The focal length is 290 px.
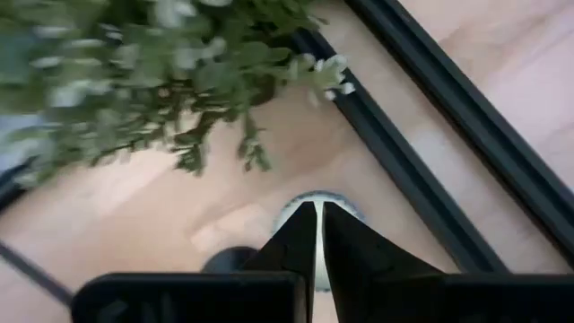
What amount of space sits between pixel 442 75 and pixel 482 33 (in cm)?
4.0

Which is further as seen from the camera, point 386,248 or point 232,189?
point 232,189

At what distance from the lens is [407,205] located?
0.201 metres

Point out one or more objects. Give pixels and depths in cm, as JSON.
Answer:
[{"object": "table", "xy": [260, 202], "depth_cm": 22.5}]

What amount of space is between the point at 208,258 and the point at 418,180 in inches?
6.53

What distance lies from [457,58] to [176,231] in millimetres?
244

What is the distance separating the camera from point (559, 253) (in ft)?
0.558

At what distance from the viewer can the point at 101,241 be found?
9.97 inches

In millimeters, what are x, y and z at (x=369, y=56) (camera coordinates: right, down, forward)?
(58, -77, 207)

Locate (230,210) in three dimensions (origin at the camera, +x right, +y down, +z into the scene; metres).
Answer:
(-0.046, 0.037, 0.230)

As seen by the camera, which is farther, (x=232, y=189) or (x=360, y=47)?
(x=232, y=189)

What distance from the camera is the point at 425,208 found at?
184 millimetres

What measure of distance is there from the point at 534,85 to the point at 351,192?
0.134 metres

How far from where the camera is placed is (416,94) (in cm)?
19.9

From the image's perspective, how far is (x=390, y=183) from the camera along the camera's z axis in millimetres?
205

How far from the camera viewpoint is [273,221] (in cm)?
22.0

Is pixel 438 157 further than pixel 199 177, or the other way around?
pixel 199 177

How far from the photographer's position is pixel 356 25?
0.213 meters
